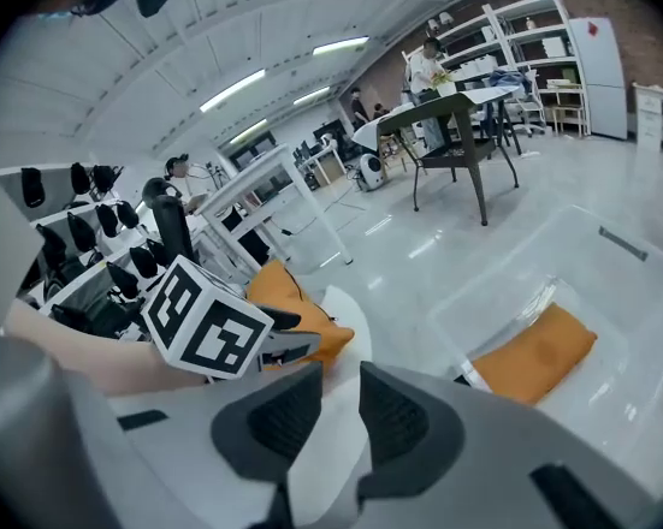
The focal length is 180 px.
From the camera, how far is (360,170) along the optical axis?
211.2 cm

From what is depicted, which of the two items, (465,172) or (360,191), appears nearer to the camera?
(465,172)

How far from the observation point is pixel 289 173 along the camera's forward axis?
88.4cm

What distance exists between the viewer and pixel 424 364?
1.687 feet

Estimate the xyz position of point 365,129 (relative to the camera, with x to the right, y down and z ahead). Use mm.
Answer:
(322, -1380, 1599)

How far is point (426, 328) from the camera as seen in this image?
1.993 ft

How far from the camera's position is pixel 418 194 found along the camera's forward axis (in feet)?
4.89

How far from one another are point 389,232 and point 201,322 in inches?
50.18

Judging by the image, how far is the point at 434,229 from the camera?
3.324ft

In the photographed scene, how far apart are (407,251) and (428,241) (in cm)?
14.3

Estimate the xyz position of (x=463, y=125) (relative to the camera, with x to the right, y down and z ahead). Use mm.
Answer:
(581, -639, 589)

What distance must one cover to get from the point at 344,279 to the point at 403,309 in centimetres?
45.6

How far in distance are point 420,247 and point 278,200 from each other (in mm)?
838

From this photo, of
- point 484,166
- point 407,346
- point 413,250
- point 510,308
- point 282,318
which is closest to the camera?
point 282,318

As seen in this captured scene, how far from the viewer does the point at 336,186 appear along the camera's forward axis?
357.5 cm

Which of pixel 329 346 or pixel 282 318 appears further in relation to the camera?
pixel 329 346

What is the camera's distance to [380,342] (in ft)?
2.20

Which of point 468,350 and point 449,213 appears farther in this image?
point 449,213

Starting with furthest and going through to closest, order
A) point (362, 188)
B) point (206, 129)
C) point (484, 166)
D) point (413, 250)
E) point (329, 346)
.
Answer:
point (206, 129), point (362, 188), point (484, 166), point (413, 250), point (329, 346)

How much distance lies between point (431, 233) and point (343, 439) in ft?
3.53

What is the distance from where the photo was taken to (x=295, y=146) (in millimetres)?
5260

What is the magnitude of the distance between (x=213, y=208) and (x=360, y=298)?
91.1 centimetres

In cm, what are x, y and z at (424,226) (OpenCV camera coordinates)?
(59.9, -25.3, 108.9)
